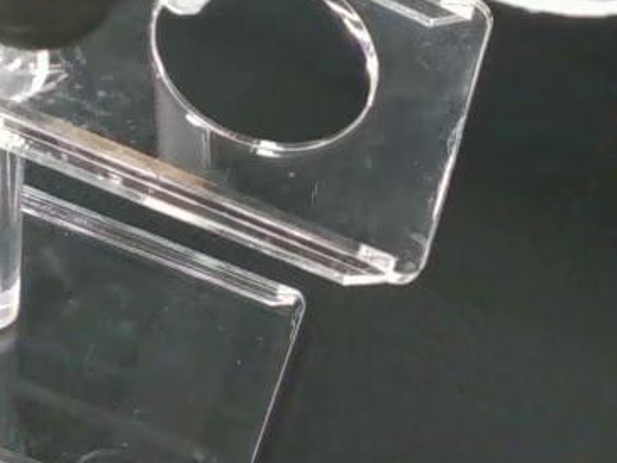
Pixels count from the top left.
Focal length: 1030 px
Is point (197, 160) nearer the camera than point (551, 270) is? Answer yes or no. -> yes
Is point (492, 321) nearer the camera than point (517, 27) is? Answer yes or no. -> yes
Is point (363, 421) nearer the camera than point (305, 112) is? Answer yes or no. -> yes
How far off is point (429, 262) from whoever took this picture (cm)? -> Maybe 42.2 centimeters.
